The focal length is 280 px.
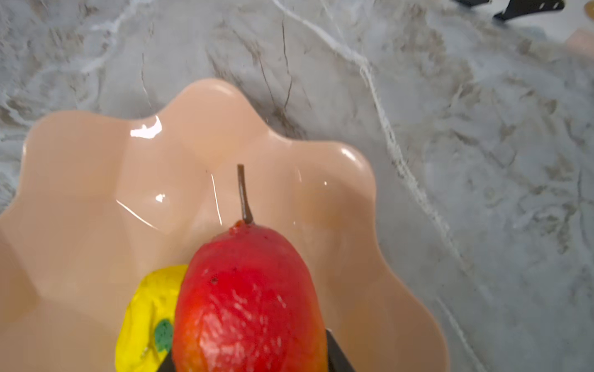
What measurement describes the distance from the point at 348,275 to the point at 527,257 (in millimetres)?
163

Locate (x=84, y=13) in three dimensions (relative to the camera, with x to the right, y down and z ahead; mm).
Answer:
(-203, -154, 238)

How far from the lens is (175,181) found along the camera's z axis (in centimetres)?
18.3

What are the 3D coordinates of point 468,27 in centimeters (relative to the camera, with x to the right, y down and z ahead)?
(17.3, -15.3, 31.6)

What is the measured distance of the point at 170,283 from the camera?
0.422 ft

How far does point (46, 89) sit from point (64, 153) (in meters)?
0.12

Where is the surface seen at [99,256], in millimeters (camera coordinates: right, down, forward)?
(-129, 43, 166)

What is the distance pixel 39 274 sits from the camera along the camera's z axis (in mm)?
144

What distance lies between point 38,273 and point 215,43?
0.22 meters

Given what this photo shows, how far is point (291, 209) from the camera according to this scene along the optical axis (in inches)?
7.38

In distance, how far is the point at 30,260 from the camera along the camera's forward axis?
5.56 inches

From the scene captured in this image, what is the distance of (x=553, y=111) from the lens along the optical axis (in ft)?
0.98

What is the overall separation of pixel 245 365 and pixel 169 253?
0.14m

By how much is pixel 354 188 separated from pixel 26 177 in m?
0.19

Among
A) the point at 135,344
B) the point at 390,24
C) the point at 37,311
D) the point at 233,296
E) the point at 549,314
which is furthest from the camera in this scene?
the point at 390,24

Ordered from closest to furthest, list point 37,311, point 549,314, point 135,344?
point 135,344 < point 37,311 < point 549,314

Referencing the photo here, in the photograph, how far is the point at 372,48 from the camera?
286mm

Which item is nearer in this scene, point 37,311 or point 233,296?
point 233,296

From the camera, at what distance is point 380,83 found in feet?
0.90

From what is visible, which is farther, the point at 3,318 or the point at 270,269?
the point at 3,318

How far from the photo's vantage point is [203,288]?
6.8 cm

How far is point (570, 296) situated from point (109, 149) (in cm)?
34.2

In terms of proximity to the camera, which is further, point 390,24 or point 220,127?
point 390,24
